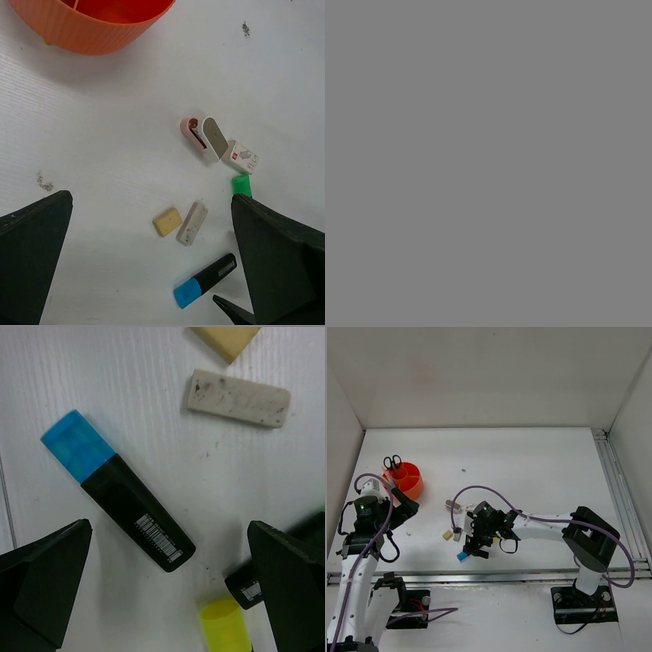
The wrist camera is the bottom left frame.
how far do I still have to push forward to be even with the blue-capped highlighter at column 118, row 503
0.6 centimeters
Say whether the green-capped highlighter at column 322, row 533 is less than 5 centimeters from the pincer tips.
no
Is the yellow cap at column 224, row 628 left or right of the robot hand?
right
How much do the fingers need to go left or right to get in line with the blue-capped highlighter at column 118, row 503?
left by 2.7 centimeters
